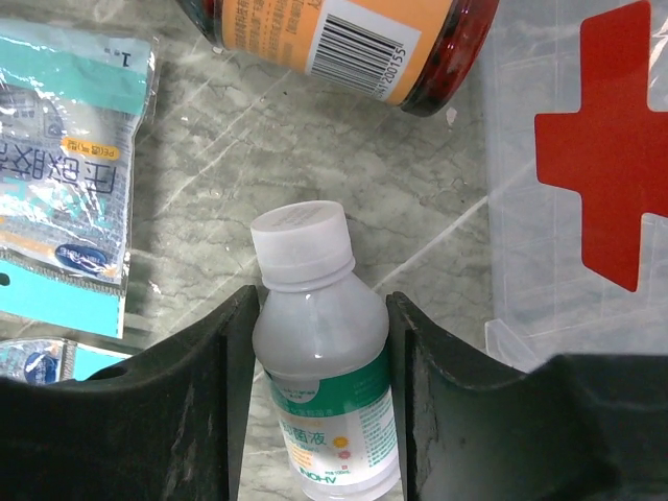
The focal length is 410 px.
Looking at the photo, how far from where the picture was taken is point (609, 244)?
0.300ft

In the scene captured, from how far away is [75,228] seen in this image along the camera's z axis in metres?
0.125

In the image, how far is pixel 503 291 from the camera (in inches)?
6.62

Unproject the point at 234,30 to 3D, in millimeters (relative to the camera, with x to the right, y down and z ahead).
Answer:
(-25, -50, 94)

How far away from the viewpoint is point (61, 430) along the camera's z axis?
0.045 metres

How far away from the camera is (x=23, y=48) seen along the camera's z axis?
0.108 metres

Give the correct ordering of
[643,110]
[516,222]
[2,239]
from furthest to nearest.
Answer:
[516,222], [2,239], [643,110]

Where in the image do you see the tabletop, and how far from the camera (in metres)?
(313, 157), 0.141 metres

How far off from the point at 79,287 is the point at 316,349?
8.2cm

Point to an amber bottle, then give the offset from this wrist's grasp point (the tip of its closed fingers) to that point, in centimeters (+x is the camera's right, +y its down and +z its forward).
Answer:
[344, 42], offset (0.4, -6.4, -5.6)

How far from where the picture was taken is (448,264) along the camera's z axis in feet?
0.529

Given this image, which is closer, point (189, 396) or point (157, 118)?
point (189, 396)

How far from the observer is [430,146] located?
14.4cm

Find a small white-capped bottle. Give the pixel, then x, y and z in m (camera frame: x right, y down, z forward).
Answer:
(318, 355), at (-0.007, 0.031, 0.118)

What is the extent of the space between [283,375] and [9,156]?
0.100 m

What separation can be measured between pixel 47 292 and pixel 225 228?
62mm

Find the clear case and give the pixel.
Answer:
[583,177]

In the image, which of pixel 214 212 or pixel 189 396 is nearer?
pixel 189 396

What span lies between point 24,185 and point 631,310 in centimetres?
23.5

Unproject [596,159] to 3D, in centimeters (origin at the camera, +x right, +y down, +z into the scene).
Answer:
(5.6, -1.9, 8.9)

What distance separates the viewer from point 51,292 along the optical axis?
0.136 metres
